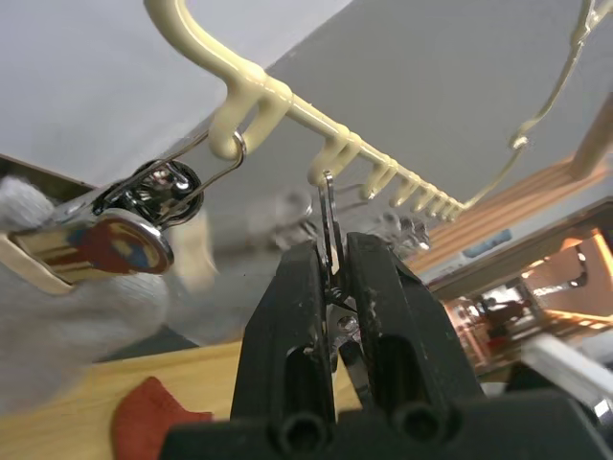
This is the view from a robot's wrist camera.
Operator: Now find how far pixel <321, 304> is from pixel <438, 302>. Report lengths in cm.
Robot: 2 cm
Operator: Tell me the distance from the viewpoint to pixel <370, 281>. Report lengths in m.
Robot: 0.07 m
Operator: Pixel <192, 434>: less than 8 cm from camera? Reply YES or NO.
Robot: YES
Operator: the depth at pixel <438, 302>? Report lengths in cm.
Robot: 7 cm
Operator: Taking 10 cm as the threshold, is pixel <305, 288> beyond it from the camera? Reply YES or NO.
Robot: NO
